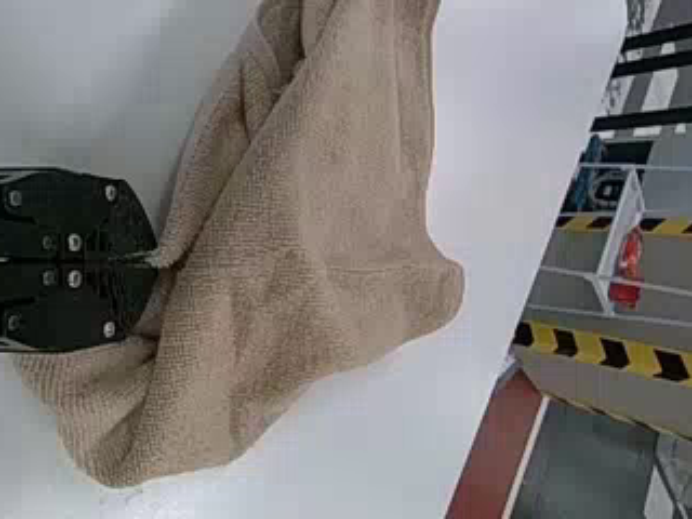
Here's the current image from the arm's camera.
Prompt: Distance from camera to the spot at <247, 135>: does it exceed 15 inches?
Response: nope

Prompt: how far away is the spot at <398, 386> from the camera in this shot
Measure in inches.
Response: 15.4 inches

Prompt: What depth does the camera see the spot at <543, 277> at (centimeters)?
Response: 232.6 centimeters

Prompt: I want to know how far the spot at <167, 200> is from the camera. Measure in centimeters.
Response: 23.3 centimeters

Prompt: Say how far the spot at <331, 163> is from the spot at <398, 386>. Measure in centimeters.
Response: 21.0 centimeters

